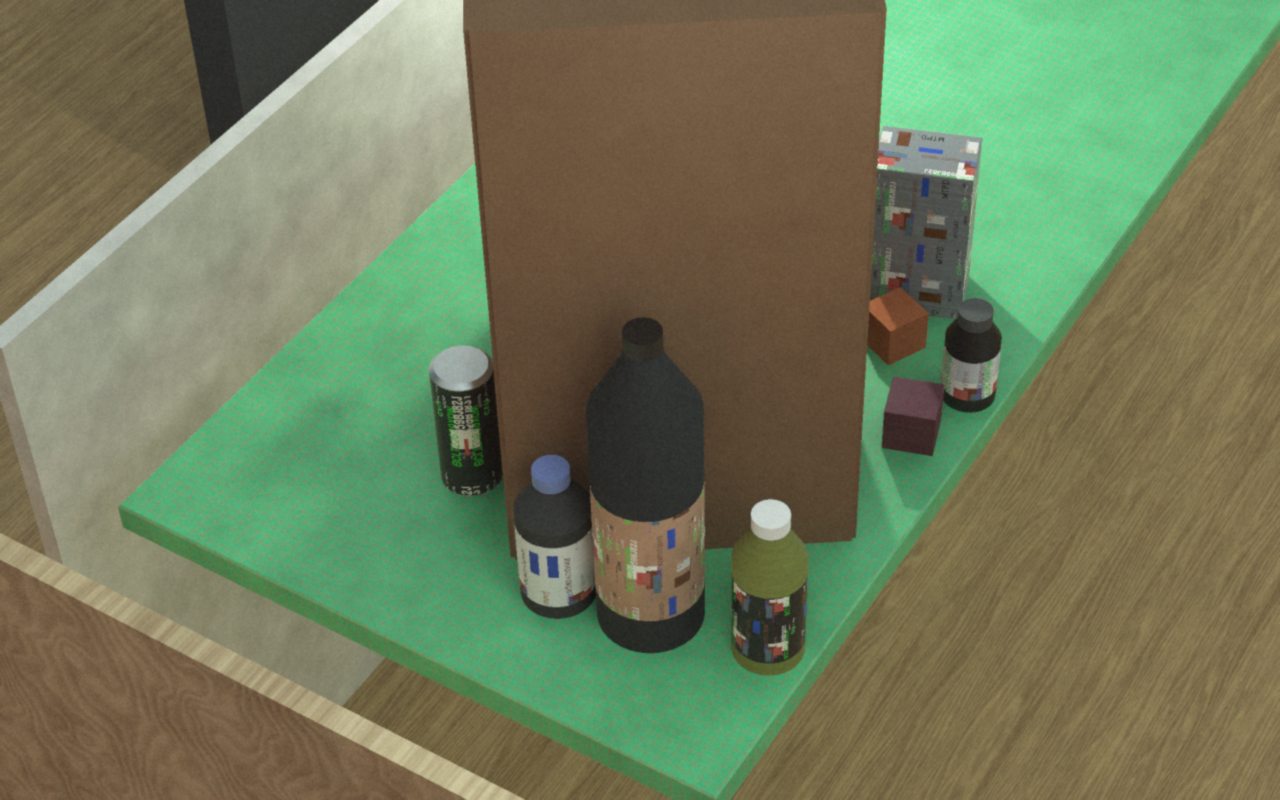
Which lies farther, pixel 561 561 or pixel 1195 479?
pixel 1195 479

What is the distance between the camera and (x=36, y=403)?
6.785ft

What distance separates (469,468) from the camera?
6.732 ft

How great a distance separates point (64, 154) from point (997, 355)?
1.804 metres

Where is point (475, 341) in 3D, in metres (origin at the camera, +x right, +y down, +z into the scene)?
(-0.149, -0.053, 2.219)

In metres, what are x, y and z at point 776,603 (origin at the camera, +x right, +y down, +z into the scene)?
(0.105, 0.156, 1.875)

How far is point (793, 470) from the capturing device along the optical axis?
6.469 feet

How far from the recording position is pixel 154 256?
2.137m

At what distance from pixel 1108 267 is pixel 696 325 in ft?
1.955

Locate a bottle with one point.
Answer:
(647, 496)

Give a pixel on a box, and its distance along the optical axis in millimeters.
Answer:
(925, 216), 2148 millimeters

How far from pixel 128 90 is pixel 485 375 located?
175.9cm

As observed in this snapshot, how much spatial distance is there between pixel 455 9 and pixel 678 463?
30.64 inches

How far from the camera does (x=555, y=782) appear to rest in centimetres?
268.0

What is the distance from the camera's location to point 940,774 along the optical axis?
2676 millimetres

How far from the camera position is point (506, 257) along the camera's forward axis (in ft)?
5.890

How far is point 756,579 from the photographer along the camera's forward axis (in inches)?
73.26

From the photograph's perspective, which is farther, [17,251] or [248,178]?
[17,251]

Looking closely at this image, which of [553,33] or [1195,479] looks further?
[1195,479]
